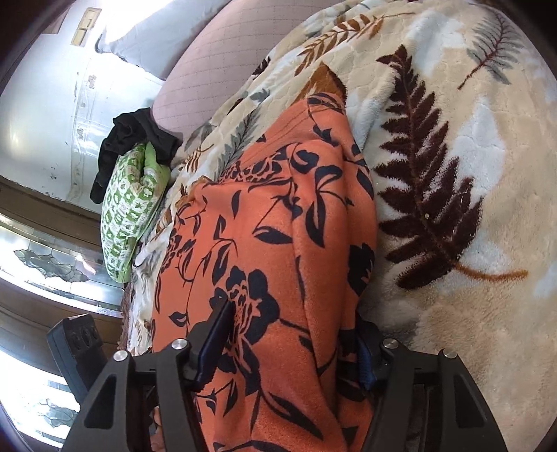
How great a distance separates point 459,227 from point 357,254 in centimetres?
5.6

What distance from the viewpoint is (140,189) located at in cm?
44.3

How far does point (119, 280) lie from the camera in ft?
2.130

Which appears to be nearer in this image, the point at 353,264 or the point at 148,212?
the point at 353,264

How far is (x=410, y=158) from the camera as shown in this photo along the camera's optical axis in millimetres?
107

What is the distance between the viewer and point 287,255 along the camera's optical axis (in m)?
0.088

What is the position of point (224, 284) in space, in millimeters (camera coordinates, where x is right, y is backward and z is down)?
(-35, -125, 24)

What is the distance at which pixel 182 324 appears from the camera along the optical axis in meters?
0.156

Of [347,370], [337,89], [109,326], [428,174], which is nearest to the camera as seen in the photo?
[347,370]

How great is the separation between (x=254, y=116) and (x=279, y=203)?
0.232 meters

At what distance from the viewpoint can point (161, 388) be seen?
50mm

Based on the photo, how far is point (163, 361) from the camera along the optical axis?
6.3cm

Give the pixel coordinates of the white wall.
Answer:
(41, 114)

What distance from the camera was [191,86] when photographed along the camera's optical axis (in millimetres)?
353

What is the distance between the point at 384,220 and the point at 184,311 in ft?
0.530

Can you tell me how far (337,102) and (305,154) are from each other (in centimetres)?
5.5

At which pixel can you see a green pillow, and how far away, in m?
(128, 212), 0.475 m

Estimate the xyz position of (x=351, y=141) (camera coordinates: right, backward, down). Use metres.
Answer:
(0.041, -0.114, -0.063)

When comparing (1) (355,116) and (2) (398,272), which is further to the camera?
(1) (355,116)
